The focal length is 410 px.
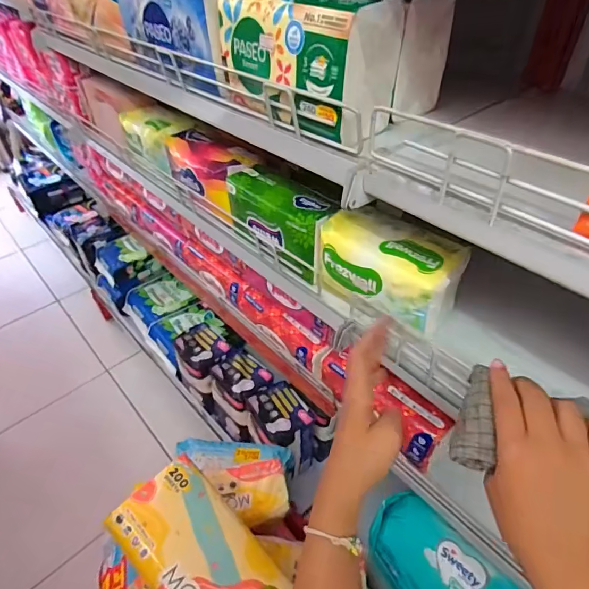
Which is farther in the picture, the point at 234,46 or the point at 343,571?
the point at 234,46

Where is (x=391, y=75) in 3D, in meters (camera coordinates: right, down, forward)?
(0.088, -0.199, 0.374)

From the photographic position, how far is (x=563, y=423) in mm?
311

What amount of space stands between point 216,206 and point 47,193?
3.485 ft

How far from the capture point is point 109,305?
1142 mm

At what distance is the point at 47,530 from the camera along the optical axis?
2.900ft

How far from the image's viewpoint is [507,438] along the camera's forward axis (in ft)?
1.02

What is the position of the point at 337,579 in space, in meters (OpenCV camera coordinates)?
(0.033, 0.218, 0.314)

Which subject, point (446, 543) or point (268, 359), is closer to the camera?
point (446, 543)

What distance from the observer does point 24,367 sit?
138.8 centimetres

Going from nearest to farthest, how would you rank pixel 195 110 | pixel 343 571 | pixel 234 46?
pixel 343 571 < pixel 234 46 < pixel 195 110

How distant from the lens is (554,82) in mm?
495

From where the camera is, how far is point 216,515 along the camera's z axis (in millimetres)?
430

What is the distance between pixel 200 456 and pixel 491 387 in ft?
1.56

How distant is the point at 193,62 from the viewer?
49.0cm

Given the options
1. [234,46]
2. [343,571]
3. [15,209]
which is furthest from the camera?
[15,209]

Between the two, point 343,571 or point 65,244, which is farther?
point 65,244

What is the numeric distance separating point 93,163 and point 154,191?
0.35 m

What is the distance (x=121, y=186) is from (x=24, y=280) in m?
0.76

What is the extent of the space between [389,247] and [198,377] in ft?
1.71

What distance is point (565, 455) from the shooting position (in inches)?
11.50

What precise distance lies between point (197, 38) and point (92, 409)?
976 mm

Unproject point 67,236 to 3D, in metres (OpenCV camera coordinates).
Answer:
(-0.656, -0.167, 1.189)
